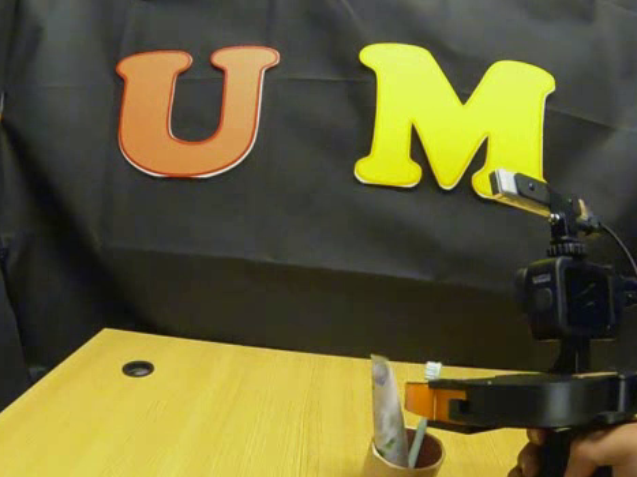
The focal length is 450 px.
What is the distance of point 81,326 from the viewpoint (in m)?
0.750

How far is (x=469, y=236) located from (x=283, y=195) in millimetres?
315

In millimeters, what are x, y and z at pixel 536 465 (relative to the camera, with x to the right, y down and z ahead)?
(128, 133, 190)

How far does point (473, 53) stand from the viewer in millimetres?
670

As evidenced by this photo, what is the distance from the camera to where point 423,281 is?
706 millimetres

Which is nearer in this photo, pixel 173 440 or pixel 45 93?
pixel 173 440

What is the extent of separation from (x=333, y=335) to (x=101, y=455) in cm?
45.0

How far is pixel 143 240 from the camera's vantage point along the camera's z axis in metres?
0.744

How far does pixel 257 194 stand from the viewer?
2.367ft

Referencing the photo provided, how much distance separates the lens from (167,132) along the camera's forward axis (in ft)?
2.370

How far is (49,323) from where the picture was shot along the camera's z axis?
28.70 inches

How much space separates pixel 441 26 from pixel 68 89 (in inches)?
26.36

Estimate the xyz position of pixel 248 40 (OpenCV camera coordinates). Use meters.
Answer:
(-0.107, -0.409, 0.701)

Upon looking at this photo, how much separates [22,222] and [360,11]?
2.466 ft

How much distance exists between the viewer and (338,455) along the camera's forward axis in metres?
0.453

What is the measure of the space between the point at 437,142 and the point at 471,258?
0.221 metres

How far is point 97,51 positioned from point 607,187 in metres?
0.965

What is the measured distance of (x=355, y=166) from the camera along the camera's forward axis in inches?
27.90

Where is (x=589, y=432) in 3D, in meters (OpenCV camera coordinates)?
(0.138, 0.096, 0.163)

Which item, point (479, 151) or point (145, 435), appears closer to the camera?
point (145, 435)
